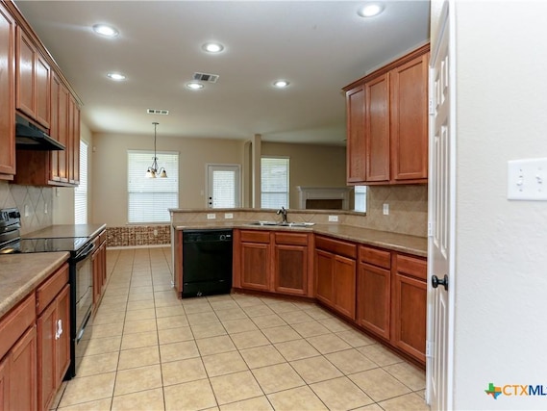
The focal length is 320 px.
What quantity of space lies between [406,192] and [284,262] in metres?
1.52

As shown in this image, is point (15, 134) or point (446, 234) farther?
point (15, 134)

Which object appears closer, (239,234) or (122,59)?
(122,59)

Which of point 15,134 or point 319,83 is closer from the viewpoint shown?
point 15,134

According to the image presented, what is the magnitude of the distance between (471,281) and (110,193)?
24.4 ft

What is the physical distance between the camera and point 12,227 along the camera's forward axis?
2.40 meters

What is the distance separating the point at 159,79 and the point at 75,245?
2408mm

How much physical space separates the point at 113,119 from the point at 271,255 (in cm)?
420

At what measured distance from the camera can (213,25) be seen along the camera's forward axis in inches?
102

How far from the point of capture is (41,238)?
2.65m

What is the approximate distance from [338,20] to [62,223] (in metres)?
4.43

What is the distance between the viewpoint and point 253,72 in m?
3.64

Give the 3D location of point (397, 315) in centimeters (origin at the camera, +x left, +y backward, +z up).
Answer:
(-93, -245, -83)

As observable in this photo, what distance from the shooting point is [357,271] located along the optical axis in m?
2.90

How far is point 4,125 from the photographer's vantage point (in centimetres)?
176

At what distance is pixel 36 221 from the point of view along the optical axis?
3.25 metres

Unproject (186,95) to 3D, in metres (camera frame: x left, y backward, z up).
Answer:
(1.24, -4.45, 1.55)

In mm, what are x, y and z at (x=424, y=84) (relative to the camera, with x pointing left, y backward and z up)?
(-1178, -2549, 949)

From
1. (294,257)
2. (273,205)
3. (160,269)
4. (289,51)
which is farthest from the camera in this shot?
(273,205)

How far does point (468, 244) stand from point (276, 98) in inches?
157

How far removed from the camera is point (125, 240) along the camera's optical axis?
23.4 ft

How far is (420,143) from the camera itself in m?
2.60

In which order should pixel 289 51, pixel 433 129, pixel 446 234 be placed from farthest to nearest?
pixel 289 51 → pixel 433 129 → pixel 446 234
